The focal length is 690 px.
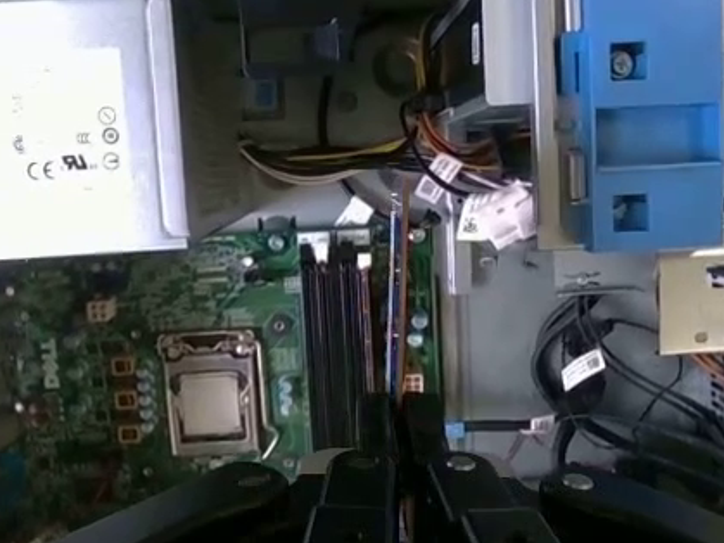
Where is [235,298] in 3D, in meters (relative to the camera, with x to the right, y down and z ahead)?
(-0.066, 0.014, 0.354)

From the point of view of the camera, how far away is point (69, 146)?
0.201m

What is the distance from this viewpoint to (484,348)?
381mm

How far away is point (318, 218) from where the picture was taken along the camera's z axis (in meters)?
0.357

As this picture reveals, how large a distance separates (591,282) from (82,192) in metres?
0.223

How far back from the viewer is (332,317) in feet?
1.144

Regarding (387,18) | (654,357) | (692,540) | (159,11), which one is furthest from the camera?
(654,357)

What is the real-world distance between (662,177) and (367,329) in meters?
0.181

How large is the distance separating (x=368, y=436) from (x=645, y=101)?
4.93 inches

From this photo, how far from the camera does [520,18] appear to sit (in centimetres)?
19.9

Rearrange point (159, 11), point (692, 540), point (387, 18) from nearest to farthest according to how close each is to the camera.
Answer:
point (692, 540), point (159, 11), point (387, 18)

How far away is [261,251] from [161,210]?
0.147 metres

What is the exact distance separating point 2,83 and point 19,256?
2.05 inches

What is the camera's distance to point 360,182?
14.02 inches

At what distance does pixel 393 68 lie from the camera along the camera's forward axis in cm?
34.9

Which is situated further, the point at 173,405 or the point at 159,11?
the point at 173,405

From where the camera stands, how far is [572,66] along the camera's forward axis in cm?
19.9

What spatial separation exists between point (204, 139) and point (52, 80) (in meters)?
0.056

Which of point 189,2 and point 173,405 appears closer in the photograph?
point 189,2

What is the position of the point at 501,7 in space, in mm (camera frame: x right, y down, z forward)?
(41, -78, 198)

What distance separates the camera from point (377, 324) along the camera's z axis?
1.145 ft

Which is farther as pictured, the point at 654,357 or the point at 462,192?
the point at 654,357

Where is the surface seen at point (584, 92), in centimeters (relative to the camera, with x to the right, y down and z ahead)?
(6.4, -5.2, 19.7)
